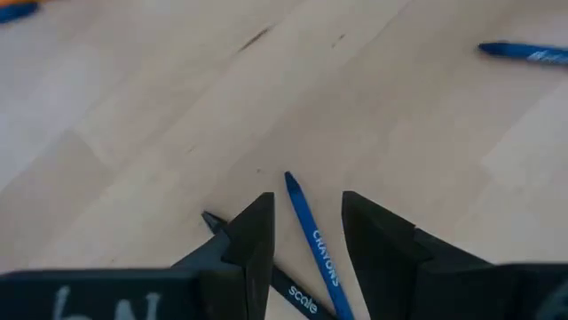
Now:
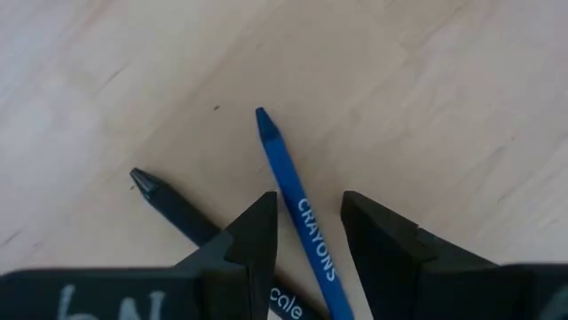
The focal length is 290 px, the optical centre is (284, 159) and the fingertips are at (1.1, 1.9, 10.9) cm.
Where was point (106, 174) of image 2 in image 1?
[183, 215]
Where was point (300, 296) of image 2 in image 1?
[314, 297]
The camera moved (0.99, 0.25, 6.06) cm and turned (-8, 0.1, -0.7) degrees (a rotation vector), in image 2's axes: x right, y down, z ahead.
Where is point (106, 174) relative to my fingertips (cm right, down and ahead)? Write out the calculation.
Match in image 1: (183, 215)
Lens distortion: small
With the camera's turn undone = (183, 215) rotated by (8, -0.1, 0.7) degrees = (184, 173)
Disparity in x = 184 - 106 = 78 px
Pixels from centre = 184 - 284 = -100 px
Depth = (focal length · move right - pixels from centre · move ahead) / disparity = (290 · 0.99 - (-100) · 6.06) / 78 = (287.1 - (-606)) / 78 = 893.1 / 78 = 11.5 cm
Right of the camera = (x - centre x) · depth / focal length = (106 - 284) · 11.5 / 290 = -7.1 cm
Down from the camera = (y - centre y) · depth / focal length = (174 - 159) · 11.5 / 290 = 0.6 cm
Offset = (right, down, depth) - fingertips = (-7.1, 0.6, 11.5) - (1.1, 1.9, 10.9) = (-8.2, -1.3, 0.6) cm
Between the fingers? no
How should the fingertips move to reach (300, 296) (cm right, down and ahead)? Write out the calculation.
Match in image 1: (314, 297)
Lens distortion: small
With the camera's turn undone = (314, 297) rotated by (8, -0.1, 0.7) degrees = (311, 250)
Disparity in y = 250 - 296 = -46 px
Pixels from centre = 250 - 159 = 91 px
Depth = (focal length · move down - pixels from centre · move ahead) / disparity = (290 · 0.25 - 91 · 6.06) / (-46) = (72.5 - 551.46) / (-46) = -478.96 / (-46) = 10.4 cm
Right of the camera = (x - centre x) · depth / focal length = (300 - 284) · 10.4 / 290 = 0.6 cm
Down from the camera = (y - centre y) · depth / focal length = (296 - 159) · 10.4 / 290 = 4.9 cm
Offset = (right, down, depth) - fingertips = (0.6, 4.9, 10.4) - (1.1, 1.9, 10.9) = (-0.5, 3.0, -0.5) cm
Between the fingers? no
